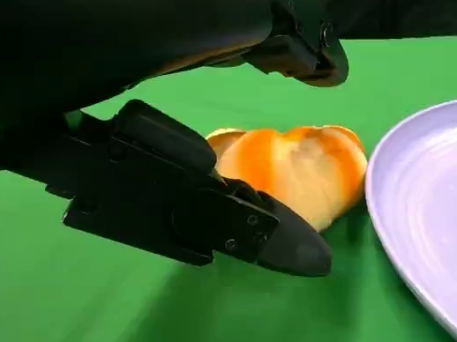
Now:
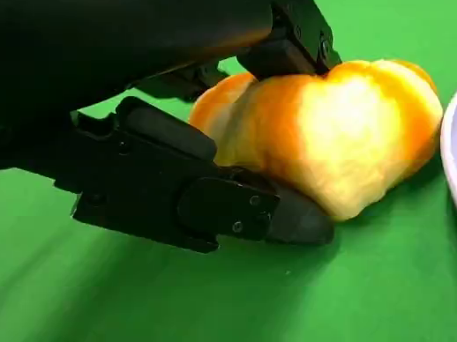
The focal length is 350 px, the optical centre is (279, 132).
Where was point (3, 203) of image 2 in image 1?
[19, 260]
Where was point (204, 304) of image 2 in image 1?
[213, 322]
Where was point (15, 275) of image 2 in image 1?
[50, 319]
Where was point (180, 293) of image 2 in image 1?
[194, 315]
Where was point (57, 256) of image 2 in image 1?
[84, 299]
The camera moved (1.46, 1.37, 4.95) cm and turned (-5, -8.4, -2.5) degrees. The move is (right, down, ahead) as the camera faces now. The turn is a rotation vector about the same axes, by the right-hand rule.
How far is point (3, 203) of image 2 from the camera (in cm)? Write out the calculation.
Same point in image 1: (19, 260)
Lens distortion: too large to triangulate
Depth by eye ≈ 16.2 cm
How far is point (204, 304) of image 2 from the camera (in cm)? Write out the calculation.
Same point in image 1: (213, 322)
Lens distortion: small
With the camera's turn undone = (213, 322) rotated by (5, 8.4, 2.5) degrees = (260, 279)
Shift in x = 260 - 204 = 56 px
Pixels from centre = 260 - 279 = -19 px
Depth = (focal length × move right - pixels from centre × move ahead) / shift = (350 × 1.46 - (-19) × 4.95) / 56 = (511 - (-94.05)) / 56 = 605.05 / 56 = 10.8 cm
